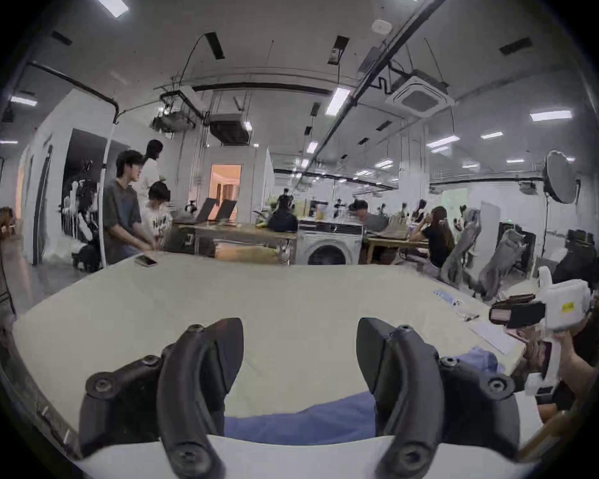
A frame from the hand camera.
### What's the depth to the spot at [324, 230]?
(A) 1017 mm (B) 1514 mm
(B)

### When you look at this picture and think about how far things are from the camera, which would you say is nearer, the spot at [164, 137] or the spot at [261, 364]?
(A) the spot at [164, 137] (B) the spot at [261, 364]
(B)

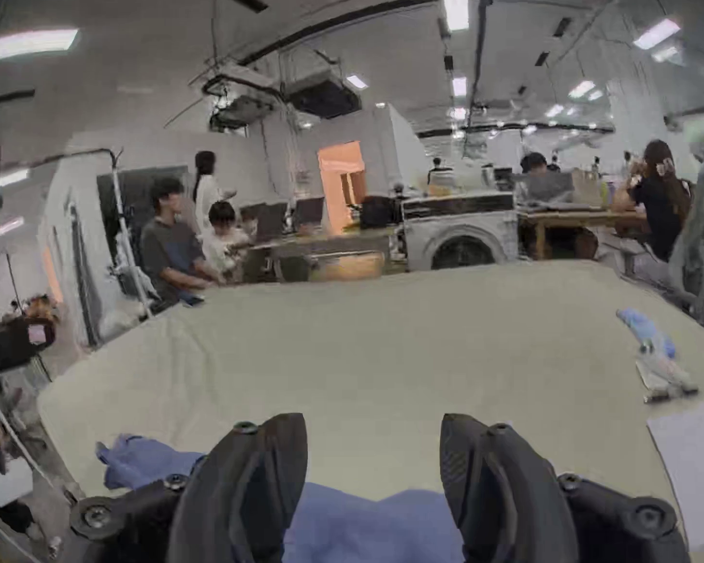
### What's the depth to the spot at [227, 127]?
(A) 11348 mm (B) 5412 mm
(B)

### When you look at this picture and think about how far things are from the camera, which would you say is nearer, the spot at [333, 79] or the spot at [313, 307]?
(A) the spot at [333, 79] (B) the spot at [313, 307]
(B)

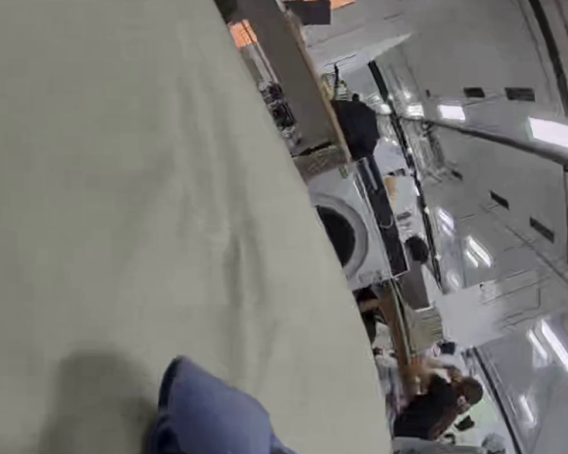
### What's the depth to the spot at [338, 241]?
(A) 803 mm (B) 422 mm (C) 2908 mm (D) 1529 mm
(D)

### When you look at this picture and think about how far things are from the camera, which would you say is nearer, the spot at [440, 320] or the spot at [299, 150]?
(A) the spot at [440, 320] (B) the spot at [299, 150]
(B)

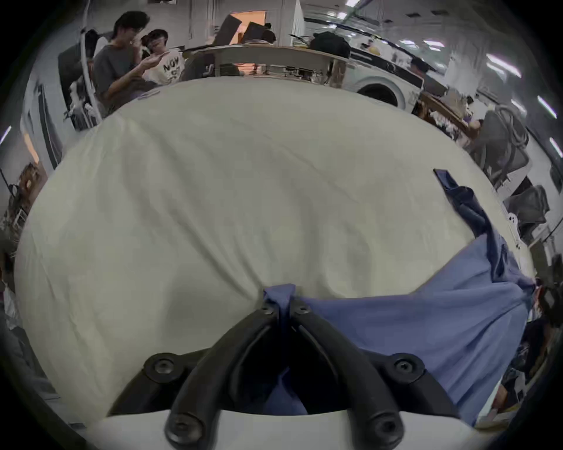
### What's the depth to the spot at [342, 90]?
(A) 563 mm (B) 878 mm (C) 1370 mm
(A)

